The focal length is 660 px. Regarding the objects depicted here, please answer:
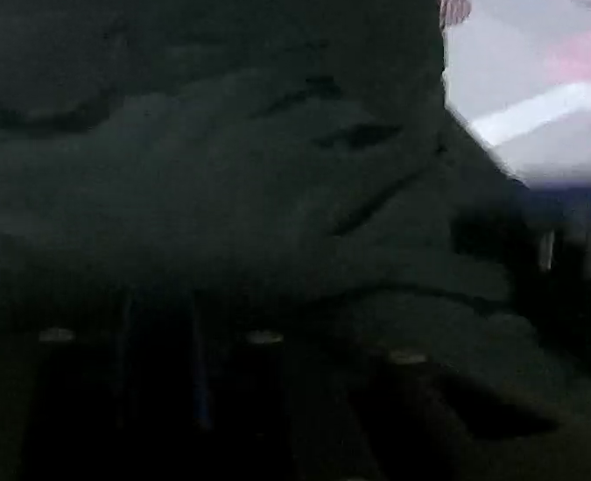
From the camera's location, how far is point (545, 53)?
444 millimetres

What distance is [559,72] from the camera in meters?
0.435

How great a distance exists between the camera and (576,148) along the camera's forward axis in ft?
1.273

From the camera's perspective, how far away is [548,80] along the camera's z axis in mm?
425
